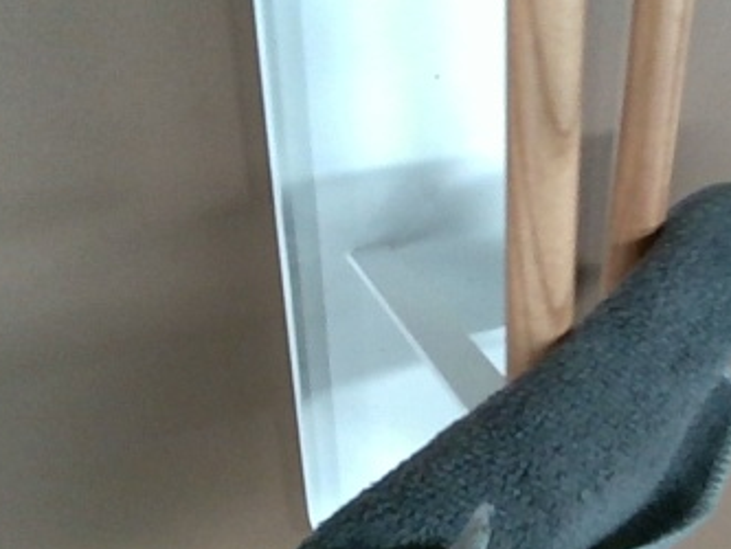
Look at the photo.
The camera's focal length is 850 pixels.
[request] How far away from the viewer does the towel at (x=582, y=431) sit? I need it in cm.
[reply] 16.9 centimeters.
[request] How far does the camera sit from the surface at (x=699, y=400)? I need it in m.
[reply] 0.186 meters.
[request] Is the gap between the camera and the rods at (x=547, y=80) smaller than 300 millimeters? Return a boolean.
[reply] True
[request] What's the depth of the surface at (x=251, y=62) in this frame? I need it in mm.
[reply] 274 millimeters.
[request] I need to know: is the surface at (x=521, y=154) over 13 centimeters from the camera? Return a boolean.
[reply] True
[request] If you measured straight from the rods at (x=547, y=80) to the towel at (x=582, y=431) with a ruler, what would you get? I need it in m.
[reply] 0.070 meters.
